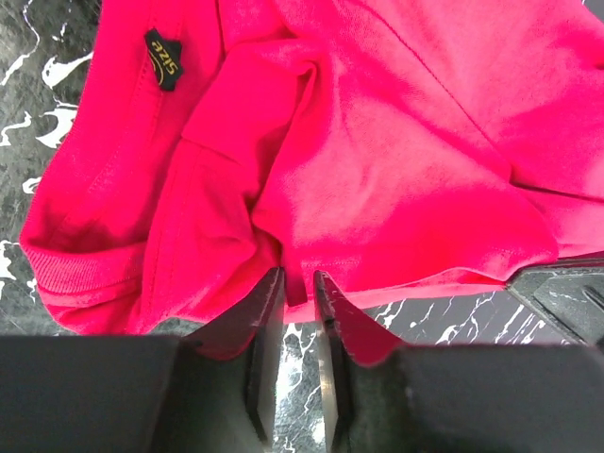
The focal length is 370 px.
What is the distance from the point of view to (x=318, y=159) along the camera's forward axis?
14.6 cm

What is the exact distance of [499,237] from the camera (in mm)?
186

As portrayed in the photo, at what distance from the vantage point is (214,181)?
5.51 inches

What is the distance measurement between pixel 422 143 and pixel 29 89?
0.156 metres

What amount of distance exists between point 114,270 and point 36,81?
0.067 metres

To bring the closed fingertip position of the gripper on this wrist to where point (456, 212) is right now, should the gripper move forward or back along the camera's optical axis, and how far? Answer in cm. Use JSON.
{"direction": "forward", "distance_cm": 4.6}

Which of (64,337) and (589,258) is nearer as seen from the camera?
(64,337)

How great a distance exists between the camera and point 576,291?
17.8 cm

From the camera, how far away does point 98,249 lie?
135 mm

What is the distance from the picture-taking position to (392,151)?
0.559 ft

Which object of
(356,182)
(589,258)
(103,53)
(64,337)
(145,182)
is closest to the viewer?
(64,337)

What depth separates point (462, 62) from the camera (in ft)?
0.585

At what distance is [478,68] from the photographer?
7.35 inches

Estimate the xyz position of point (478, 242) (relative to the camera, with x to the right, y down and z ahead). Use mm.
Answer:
(88, 6, 184)

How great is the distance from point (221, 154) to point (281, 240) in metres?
0.043

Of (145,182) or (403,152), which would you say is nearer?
(145,182)

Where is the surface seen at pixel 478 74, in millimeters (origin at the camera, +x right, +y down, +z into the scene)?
(91, -81, 189)

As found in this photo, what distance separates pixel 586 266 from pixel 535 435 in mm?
190

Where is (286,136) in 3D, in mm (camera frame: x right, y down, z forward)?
(-7, -36, 144)

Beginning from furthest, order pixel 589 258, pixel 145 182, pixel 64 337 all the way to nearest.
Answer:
pixel 589 258, pixel 145 182, pixel 64 337

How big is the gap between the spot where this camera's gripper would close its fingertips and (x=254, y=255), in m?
0.022

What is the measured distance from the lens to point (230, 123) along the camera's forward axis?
0.442 ft

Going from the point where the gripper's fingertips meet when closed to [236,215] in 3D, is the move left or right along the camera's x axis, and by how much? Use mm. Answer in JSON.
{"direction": "left", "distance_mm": 24}

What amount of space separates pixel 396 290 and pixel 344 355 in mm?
155

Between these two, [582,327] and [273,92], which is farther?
[582,327]

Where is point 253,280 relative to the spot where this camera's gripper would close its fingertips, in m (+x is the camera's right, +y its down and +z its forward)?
(-0.020, 0.003, 0.010)

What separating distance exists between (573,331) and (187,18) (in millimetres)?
220
